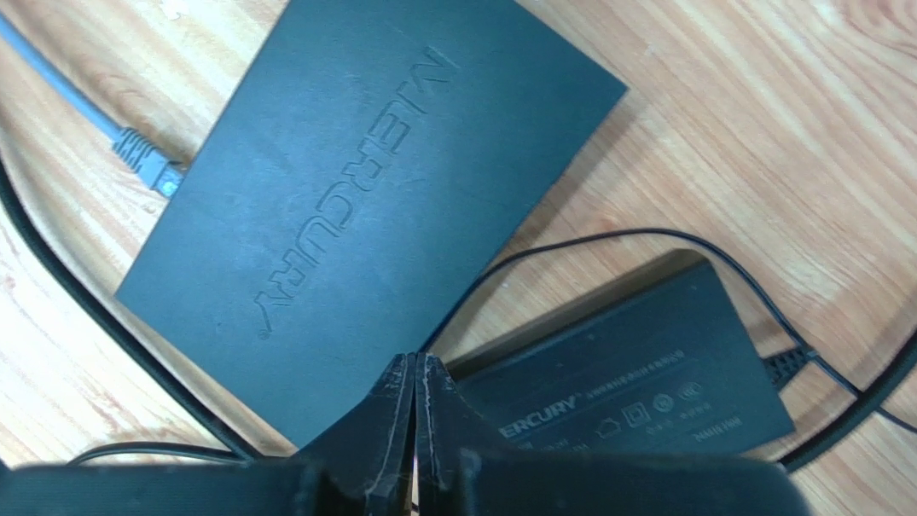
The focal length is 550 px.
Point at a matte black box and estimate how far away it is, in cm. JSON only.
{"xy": [416, 109], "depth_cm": 16.9}
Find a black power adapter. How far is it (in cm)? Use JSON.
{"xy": [629, 373], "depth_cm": 16.0}
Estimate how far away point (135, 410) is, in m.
0.24
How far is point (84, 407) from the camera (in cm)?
24.0
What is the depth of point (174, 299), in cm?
19.4
